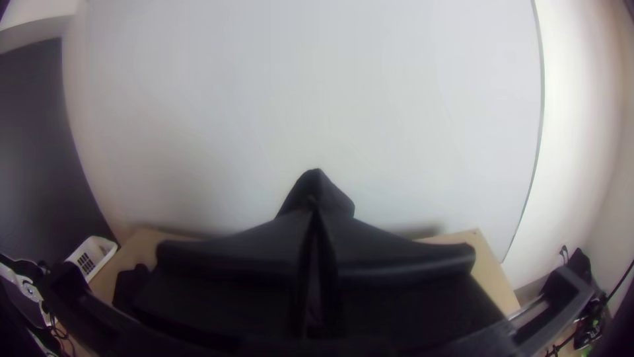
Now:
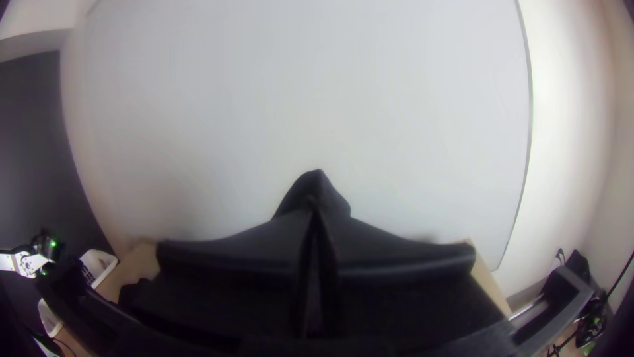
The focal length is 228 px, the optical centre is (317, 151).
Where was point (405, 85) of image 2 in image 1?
[415, 71]
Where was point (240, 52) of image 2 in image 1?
[244, 36]
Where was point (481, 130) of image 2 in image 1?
[492, 119]
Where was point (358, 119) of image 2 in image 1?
[368, 105]
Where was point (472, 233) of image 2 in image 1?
[480, 224]
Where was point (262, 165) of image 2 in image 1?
[267, 153]
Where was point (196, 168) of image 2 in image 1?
[199, 156]
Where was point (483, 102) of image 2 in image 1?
[493, 90]
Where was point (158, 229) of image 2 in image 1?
[161, 220]
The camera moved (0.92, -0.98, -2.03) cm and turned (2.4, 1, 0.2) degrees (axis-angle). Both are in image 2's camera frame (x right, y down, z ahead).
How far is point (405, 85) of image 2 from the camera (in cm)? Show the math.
In image 1: (415, 71)
Lens distortion: too large to triangulate
Estimated depth ≈ 52.0 cm
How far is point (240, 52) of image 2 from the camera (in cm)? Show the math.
In image 1: (244, 36)
Lens distortion: too large to triangulate
Estimated depth ≈ 54.3 cm
